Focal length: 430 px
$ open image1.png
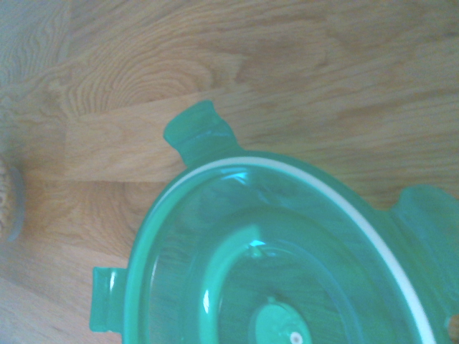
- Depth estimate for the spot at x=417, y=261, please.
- The spot at x=417, y=261 sits about 146mm away.
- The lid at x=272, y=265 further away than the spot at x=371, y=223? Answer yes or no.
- yes
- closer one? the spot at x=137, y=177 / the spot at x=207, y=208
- The spot at x=207, y=208.
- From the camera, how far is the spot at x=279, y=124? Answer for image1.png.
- It's 200mm away.
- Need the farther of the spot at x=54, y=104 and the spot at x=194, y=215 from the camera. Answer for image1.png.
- The spot at x=54, y=104 is farther.
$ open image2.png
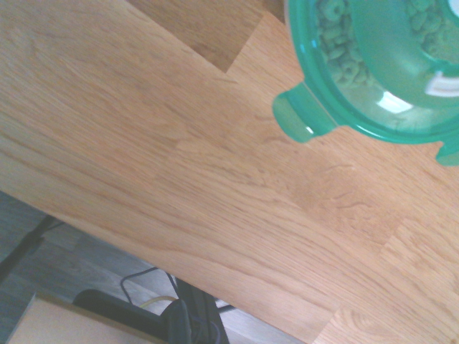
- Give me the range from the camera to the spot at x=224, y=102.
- 322mm, roughly.
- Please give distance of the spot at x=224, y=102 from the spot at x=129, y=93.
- Around 69mm, point to point.
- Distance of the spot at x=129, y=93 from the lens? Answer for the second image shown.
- I'd say 306mm.
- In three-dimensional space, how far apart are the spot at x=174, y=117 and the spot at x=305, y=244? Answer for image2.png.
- 158mm
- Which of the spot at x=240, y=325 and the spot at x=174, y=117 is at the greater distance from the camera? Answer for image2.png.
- The spot at x=240, y=325.
